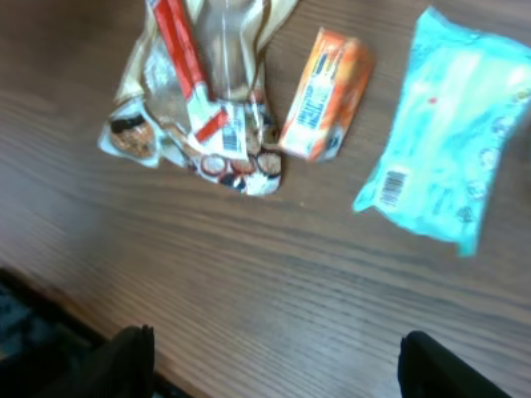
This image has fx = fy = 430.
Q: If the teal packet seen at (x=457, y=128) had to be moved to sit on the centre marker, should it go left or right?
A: left
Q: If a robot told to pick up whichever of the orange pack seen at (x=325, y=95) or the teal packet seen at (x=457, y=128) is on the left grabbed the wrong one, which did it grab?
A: the teal packet
